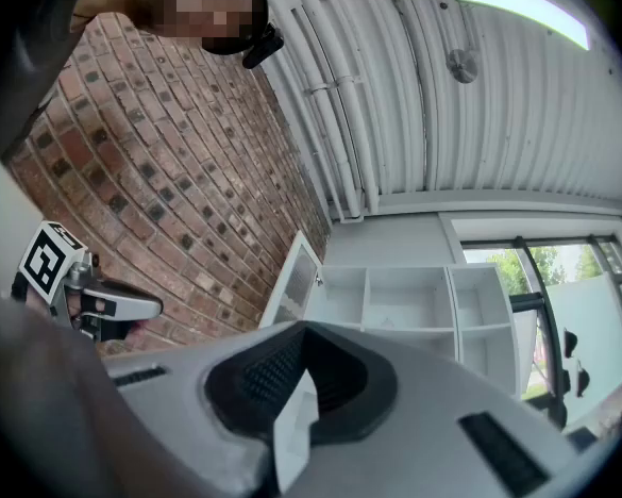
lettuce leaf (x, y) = Lettuce leaf not visible
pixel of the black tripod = No black tripod in this image
point 305,173/the open door seen at 291,283 farther from lens = point 305,173
